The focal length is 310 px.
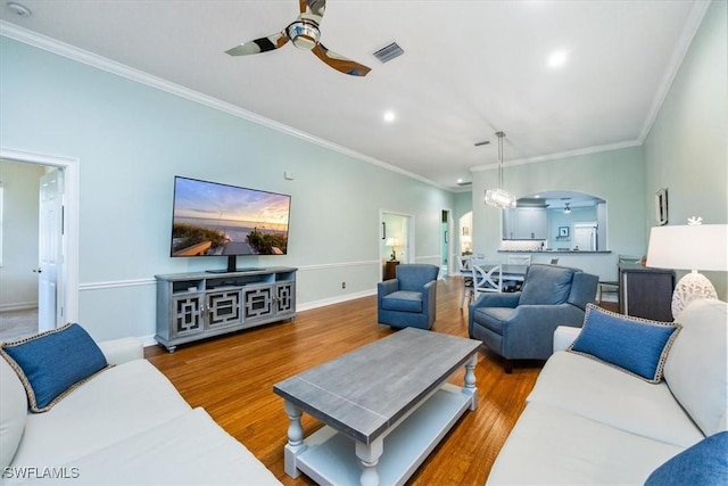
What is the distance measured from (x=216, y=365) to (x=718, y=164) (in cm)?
440

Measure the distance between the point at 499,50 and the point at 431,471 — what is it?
3.39 metres

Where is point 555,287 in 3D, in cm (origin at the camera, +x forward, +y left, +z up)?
(297, -186, -43)

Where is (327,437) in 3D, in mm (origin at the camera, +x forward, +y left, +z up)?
(1715, 207, -1091)

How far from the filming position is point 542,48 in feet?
9.31

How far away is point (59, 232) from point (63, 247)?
0.52 feet

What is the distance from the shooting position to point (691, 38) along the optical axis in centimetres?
263

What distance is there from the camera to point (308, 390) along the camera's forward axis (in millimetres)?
1569

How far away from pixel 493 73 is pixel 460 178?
5.22m

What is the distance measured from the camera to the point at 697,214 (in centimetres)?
264

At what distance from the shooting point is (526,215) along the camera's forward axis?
766 centimetres

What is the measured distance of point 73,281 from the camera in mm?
3008

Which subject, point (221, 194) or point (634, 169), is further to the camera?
point (634, 169)

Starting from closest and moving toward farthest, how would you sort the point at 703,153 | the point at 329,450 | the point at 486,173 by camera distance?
the point at 329,450 → the point at 703,153 → the point at 486,173

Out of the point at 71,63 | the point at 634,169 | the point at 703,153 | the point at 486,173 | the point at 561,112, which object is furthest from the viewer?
the point at 486,173

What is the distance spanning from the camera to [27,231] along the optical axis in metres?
5.43

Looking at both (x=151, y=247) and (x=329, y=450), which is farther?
(x=151, y=247)

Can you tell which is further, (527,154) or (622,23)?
(527,154)

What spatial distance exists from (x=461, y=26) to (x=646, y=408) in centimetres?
285

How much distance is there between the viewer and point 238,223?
405cm

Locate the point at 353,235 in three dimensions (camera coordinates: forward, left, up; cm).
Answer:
(620, 22, 16)

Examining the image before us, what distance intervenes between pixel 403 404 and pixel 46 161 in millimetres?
3815

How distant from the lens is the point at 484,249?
7152 millimetres
